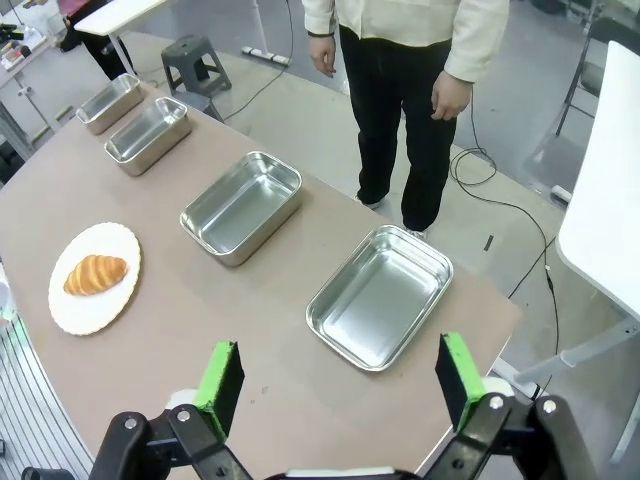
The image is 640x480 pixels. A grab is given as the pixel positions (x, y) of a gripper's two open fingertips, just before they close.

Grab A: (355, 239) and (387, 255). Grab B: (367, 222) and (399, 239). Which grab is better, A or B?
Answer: A

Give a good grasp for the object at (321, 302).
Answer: [[424, 299], [441, 312]]

